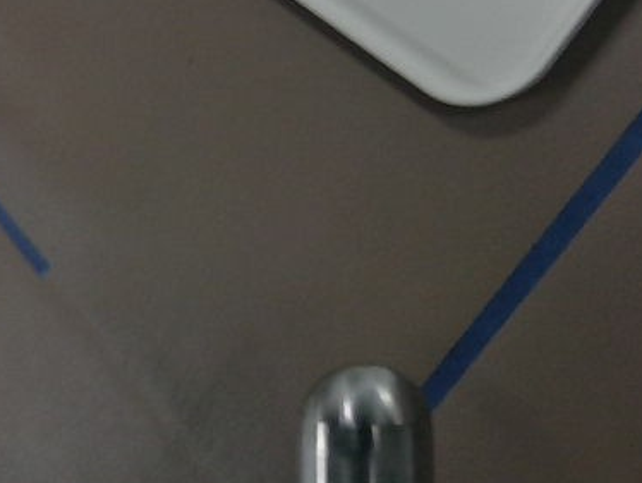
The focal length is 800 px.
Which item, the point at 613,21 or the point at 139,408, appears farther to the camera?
the point at 139,408

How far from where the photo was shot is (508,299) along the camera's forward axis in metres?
0.308

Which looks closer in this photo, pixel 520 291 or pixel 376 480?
pixel 376 480

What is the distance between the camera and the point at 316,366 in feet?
1.134

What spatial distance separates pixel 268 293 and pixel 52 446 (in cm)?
15.2

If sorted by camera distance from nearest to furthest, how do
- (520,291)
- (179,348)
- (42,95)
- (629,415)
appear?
(629,415)
(520,291)
(179,348)
(42,95)

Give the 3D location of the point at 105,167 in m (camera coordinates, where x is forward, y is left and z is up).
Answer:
(0.418, 0.114, 0.039)

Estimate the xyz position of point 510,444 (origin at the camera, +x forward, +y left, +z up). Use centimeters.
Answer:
(30.3, -7.0, -7.5)

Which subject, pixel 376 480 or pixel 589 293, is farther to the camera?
pixel 589 293

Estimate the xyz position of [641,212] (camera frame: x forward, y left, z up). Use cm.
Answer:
(28.7, -11.4, 1.1)

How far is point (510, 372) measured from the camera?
30.5cm

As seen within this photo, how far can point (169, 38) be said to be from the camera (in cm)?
40.6

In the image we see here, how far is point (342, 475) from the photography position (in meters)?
0.139

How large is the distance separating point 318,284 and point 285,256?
21 millimetres

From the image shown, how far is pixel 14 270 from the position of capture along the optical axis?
444 mm

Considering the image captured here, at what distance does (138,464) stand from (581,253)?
229 mm

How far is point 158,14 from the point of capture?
16.18 inches

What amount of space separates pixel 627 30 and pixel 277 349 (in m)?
0.194

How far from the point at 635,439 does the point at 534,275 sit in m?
0.066

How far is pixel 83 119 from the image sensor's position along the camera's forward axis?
0.430 metres

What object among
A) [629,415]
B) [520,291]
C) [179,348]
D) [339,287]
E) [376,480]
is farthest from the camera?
[179,348]

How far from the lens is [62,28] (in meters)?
0.446
